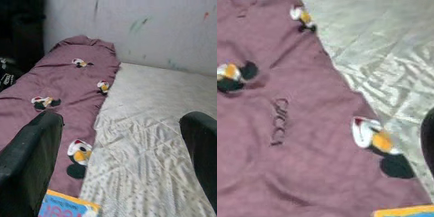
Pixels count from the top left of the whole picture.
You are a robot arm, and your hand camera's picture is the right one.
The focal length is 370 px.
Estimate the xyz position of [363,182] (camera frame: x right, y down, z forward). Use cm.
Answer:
(5.0, 10.2, 52.2)

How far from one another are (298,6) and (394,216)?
67.1 centimetres

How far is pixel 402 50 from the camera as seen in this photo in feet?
2.828

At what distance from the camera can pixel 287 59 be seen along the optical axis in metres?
0.775

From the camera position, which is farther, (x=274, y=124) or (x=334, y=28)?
(x=334, y=28)

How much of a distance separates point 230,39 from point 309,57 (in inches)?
7.67

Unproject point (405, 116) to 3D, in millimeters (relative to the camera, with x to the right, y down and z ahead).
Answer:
(140, 14, 677)

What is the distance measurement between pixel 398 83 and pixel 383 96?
0.055 meters

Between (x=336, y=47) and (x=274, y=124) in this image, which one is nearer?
(x=274, y=124)

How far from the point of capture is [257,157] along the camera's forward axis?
553mm

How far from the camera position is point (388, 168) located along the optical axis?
0.552 meters

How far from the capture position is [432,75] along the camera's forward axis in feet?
2.567

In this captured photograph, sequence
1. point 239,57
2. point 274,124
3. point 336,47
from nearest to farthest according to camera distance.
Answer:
point 274,124 → point 239,57 → point 336,47

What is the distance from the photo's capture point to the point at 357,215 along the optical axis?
45.6cm

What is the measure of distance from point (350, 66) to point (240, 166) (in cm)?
37.2

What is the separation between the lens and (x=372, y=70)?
2.608ft

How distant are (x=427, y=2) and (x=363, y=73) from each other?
43.4cm

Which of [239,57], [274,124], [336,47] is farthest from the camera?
[336,47]

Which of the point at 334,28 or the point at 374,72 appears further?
the point at 334,28

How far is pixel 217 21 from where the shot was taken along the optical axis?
0.903 meters

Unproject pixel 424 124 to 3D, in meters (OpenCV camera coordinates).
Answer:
(0.027, 0.004, 0.105)

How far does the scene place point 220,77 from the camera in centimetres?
70.3

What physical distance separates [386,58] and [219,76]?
14.39 inches
